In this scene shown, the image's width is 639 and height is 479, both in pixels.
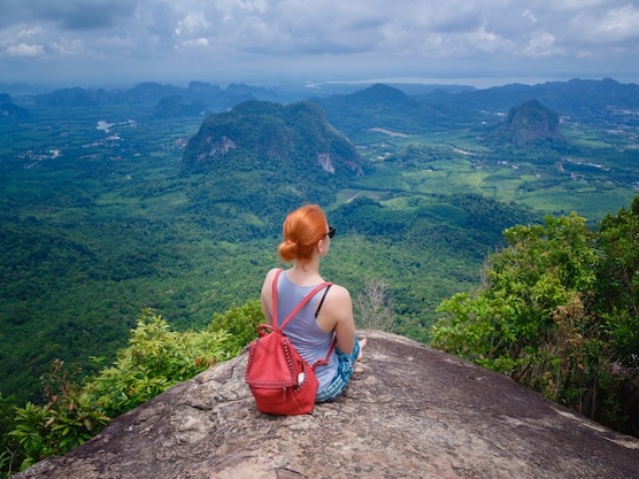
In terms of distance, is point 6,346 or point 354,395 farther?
point 6,346

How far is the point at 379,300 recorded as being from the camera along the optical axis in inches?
697

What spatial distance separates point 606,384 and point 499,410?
118 inches

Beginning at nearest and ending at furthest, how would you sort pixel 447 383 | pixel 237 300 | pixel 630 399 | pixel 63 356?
pixel 447 383 < pixel 630 399 < pixel 63 356 < pixel 237 300

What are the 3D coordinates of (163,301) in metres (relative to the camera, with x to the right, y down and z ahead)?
(-16.09, 6.44, 41.45)

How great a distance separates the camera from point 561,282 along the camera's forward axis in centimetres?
721

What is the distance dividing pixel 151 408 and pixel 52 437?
3.32 feet

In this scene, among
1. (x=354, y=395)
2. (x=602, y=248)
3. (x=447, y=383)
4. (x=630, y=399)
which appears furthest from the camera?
(x=602, y=248)

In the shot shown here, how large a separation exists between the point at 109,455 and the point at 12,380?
25.3 metres

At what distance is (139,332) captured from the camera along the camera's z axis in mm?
5489

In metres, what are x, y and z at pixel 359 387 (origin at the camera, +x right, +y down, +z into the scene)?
(0.40, 1.48, 3.96)

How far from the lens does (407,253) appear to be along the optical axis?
5846 cm

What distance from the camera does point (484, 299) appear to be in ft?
24.1

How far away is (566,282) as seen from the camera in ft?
23.7

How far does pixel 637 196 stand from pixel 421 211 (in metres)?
67.3

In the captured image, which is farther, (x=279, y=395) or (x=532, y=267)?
(x=532, y=267)

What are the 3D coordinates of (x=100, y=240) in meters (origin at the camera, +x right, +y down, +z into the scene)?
(-32.66, 0.20, 60.07)

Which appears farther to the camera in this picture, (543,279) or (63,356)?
(63,356)

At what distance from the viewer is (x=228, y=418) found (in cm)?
343

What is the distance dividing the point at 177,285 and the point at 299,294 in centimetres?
4708

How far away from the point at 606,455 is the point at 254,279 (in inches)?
1828

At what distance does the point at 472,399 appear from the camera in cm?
428

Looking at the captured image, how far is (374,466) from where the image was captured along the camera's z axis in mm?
2749
